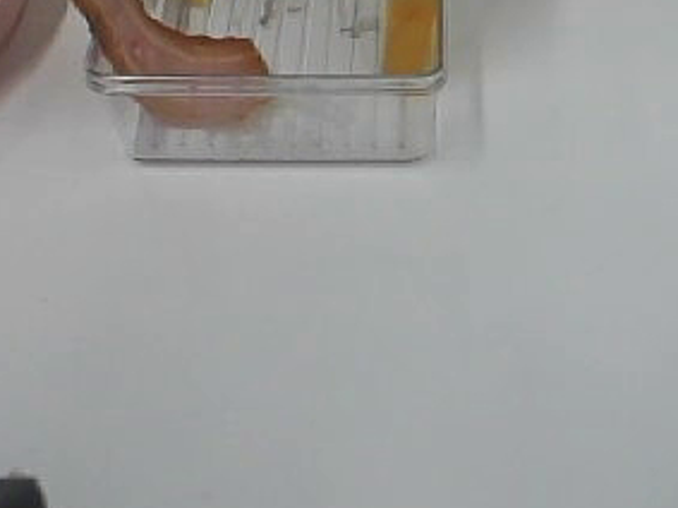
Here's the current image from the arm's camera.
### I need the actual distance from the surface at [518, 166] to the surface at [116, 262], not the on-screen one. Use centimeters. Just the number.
16.0

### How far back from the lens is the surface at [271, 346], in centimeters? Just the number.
42.5

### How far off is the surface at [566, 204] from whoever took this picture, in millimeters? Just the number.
458

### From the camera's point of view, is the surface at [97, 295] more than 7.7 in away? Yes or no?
yes

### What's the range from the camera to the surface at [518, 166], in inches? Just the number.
18.6

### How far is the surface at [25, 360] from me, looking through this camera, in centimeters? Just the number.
42.9

